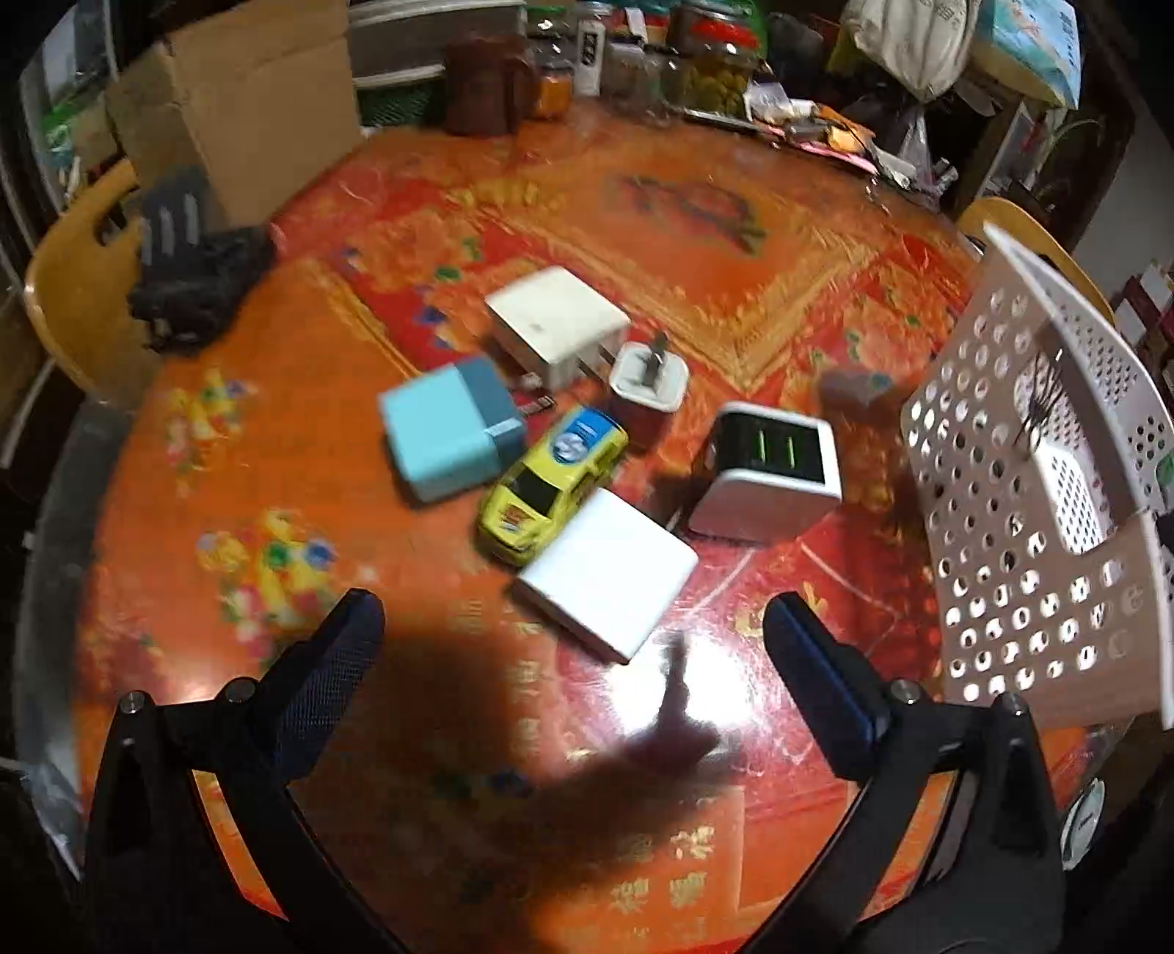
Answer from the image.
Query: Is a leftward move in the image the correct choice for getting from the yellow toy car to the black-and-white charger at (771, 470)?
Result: no
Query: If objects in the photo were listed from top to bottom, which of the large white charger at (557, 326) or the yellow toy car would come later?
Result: the yellow toy car
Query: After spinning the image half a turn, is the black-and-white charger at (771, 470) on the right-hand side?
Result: no
